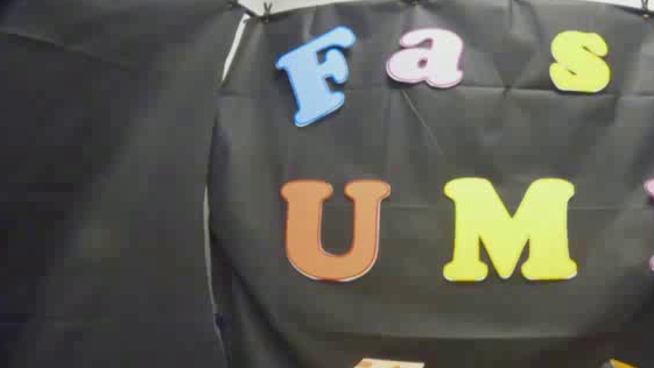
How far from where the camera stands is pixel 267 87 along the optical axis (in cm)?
124.9

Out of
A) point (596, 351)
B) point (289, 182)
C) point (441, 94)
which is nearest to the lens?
point (596, 351)

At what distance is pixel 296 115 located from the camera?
1.175 metres

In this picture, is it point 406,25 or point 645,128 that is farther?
point 406,25

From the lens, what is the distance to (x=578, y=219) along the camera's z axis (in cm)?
76.1

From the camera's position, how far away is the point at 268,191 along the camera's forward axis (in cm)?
114.8

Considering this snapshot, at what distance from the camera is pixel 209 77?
3.996 ft

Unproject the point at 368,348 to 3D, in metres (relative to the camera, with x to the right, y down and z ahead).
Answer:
(0.077, 0.495, 0.916)

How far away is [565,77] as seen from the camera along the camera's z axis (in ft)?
2.812

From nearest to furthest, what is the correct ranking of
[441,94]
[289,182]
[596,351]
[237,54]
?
[596,351] → [441,94] → [289,182] → [237,54]

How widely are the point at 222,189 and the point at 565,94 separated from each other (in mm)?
1070

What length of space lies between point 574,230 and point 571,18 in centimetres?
78.0

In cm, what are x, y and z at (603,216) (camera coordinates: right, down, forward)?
(66.5, 8.5, 73.1)

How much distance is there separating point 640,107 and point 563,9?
464 mm

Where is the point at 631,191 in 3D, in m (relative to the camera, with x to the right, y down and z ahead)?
(0.742, 0.009, 0.707)

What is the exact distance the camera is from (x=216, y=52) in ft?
4.070

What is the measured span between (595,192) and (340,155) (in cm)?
70.7

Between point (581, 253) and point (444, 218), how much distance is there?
364 mm

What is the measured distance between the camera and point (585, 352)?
0.671 meters

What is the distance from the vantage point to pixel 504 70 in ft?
3.116

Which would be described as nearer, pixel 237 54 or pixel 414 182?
pixel 414 182

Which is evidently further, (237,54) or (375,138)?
(237,54)

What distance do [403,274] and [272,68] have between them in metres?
0.902
